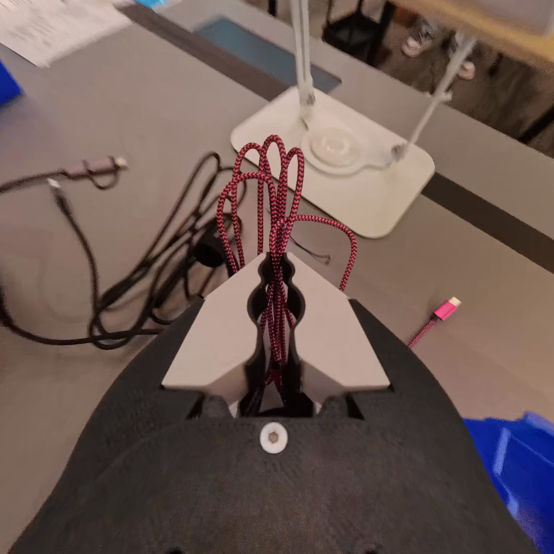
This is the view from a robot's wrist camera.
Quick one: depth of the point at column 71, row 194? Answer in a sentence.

The distance between the lens and the point at column 71, row 194 is 250 millimetres.

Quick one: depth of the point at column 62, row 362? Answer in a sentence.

The distance between the lens and the point at column 62, row 362 is 189 millimetres.

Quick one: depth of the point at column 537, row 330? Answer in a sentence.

The distance between the lens and the point at column 537, row 330 is 225 millimetres.

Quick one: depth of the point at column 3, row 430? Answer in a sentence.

The distance between the lens and the point at column 3, row 430 is 170 millimetres.

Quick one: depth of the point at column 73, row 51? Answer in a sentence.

The distance between the lens and the point at column 73, row 51 is 340 millimetres.

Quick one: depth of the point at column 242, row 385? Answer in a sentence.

The distance between the lens and the point at column 242, row 385 is 70 millimetres.

